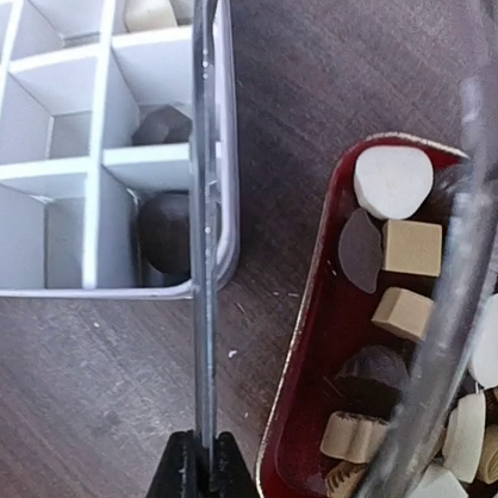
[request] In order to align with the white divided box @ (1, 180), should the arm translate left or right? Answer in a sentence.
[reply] In the photo, the white divided box @ (1, 180) is found to the left of the gripper.
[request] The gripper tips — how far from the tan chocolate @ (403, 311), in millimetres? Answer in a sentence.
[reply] Right now, the tan chocolate @ (403, 311) is 90 mm from the gripper tips.
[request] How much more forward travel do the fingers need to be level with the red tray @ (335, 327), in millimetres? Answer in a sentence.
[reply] Looking down the gripper's axis, the fingertips are behind the red tray @ (335, 327) by 65 mm.
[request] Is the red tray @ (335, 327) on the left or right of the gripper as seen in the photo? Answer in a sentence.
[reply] The lateral correction needed for the red tray @ (335, 327) is to the right.
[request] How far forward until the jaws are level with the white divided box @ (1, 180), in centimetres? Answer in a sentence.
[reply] The axial distance from the jaws to the white divided box @ (1, 180) is 7.1 cm.
